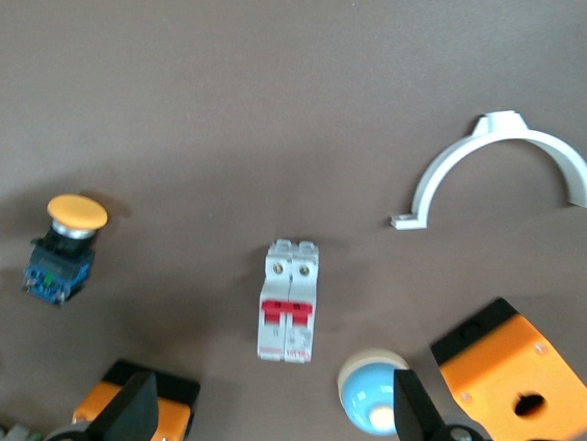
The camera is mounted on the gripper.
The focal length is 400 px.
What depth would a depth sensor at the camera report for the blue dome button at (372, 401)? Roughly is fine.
30 cm
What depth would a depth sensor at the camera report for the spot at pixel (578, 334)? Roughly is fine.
31 cm
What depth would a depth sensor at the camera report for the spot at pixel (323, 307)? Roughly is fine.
32 cm
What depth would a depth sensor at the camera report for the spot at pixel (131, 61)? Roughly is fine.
28 cm
